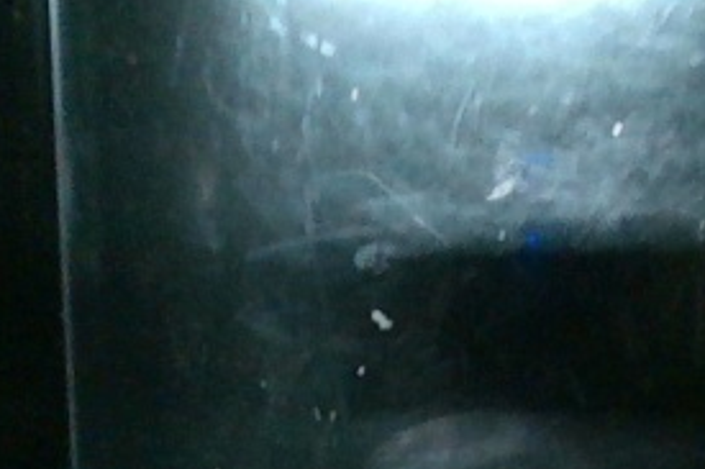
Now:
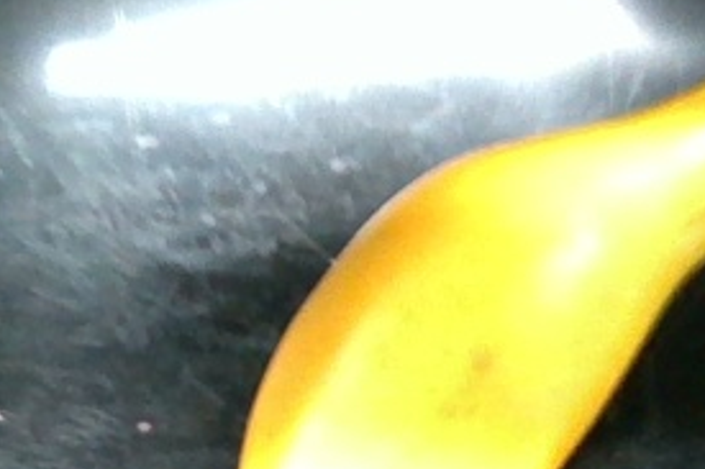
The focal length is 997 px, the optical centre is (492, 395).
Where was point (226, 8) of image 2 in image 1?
out of view
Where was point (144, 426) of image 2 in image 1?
out of view
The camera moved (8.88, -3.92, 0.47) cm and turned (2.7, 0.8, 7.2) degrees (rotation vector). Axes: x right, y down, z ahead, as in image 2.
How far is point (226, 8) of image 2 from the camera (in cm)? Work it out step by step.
In image 1: out of view, so can't triangulate
Depth ≈ 13.8 cm
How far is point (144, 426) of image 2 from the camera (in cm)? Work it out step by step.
In image 1: out of view, so can't triangulate
Depth ≈ 15.3 cm
